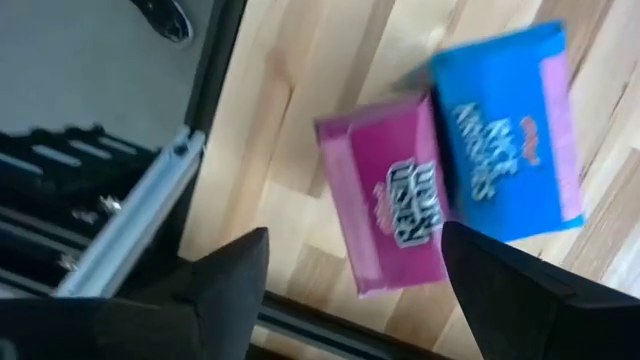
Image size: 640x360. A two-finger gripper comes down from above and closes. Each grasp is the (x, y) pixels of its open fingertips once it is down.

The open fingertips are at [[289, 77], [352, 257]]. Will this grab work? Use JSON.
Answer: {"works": false, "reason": "finger_hits_object"}

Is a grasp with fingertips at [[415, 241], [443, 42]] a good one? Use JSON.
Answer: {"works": false, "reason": "finger_hits_object"}

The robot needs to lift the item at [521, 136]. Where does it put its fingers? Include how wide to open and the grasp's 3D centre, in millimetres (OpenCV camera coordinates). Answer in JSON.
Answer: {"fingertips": [[391, 60], [452, 254]], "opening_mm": 89, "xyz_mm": [42, -7, 138]}

